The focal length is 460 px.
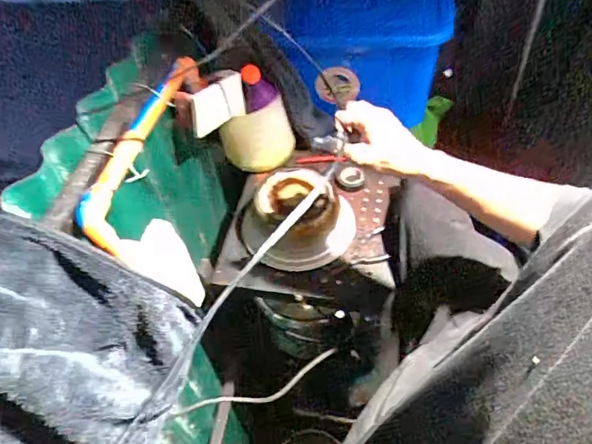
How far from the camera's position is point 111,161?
526 millimetres

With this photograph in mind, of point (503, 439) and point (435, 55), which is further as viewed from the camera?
point (435, 55)

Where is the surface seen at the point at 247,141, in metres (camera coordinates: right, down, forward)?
(-0.091, -0.152, 0.877)

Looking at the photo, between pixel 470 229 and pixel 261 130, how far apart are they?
1.403 ft

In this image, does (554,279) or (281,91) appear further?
(281,91)

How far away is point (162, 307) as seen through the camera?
500mm

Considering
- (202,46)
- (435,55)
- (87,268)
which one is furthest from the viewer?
(435,55)

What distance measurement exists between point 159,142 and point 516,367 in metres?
0.67

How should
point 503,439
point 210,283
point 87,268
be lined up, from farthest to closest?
point 210,283 > point 87,268 > point 503,439

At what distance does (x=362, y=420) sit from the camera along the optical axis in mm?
518

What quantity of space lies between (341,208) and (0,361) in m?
0.57

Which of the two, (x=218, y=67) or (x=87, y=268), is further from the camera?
(x=218, y=67)

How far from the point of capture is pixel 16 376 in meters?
0.38

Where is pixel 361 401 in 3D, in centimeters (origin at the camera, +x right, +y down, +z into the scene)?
(12.9, 35.1, 90.7)

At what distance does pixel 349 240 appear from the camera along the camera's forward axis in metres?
0.83

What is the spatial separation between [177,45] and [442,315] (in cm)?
54.3

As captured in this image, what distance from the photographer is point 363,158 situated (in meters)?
0.55

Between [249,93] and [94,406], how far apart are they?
56.1 cm

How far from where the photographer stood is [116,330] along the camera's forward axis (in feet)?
1.63

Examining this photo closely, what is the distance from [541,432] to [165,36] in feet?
2.16

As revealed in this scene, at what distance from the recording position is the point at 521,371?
26.1 centimetres

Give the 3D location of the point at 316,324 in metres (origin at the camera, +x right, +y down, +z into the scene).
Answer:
(0.040, 0.204, 0.918)

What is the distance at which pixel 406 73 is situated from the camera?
924 millimetres
